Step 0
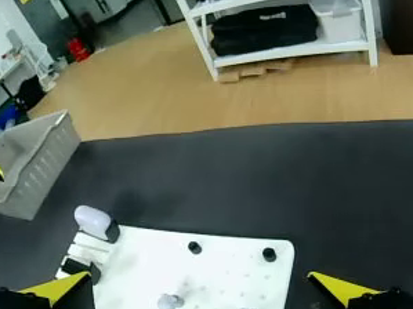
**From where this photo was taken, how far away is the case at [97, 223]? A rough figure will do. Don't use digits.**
One foot

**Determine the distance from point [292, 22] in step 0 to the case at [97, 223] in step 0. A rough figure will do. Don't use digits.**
Six feet

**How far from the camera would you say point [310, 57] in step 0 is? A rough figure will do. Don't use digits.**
Six feet

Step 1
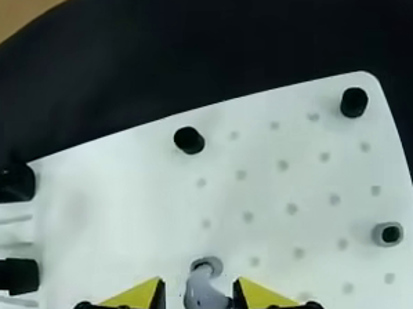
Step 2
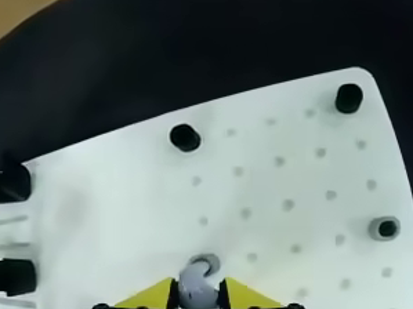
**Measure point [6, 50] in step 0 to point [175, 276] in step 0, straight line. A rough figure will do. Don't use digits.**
Fifteen feet

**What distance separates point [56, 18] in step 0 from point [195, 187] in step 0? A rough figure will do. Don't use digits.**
Fifteen feet

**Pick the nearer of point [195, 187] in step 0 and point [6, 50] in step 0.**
Point [195, 187] in step 0

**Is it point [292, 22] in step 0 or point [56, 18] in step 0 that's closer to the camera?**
Point [292, 22] in step 0

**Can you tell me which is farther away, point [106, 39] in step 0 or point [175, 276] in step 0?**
Point [106, 39] in step 0

